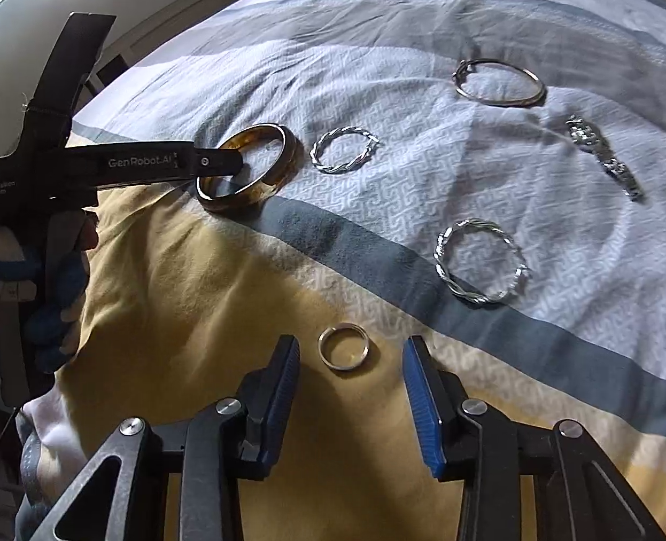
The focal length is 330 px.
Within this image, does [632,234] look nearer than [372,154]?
Yes

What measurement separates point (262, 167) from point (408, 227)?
106 millimetres

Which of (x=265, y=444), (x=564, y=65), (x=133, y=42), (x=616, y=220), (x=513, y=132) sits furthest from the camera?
(x=133, y=42)

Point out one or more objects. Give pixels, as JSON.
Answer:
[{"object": "small ring", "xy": [344, 349]}]

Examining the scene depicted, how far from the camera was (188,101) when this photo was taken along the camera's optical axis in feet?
0.958

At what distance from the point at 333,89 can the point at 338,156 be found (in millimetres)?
77

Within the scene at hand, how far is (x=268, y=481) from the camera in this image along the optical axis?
10.4 cm

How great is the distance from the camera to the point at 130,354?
6.11 inches

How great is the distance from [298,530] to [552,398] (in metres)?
0.103

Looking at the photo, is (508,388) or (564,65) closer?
(508,388)

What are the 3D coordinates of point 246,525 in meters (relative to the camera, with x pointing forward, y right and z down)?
(0.096, -0.035, 0.098)

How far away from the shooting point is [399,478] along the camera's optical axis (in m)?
0.095

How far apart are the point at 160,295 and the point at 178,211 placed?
0.061 metres

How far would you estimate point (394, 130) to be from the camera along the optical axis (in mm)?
183

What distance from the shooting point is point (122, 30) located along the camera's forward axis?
2.734 ft

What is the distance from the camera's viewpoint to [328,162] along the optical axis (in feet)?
0.598

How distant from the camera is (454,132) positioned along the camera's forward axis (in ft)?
0.536

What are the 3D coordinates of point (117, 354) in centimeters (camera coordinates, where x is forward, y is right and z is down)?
(15.8, -12.5, 4.9)
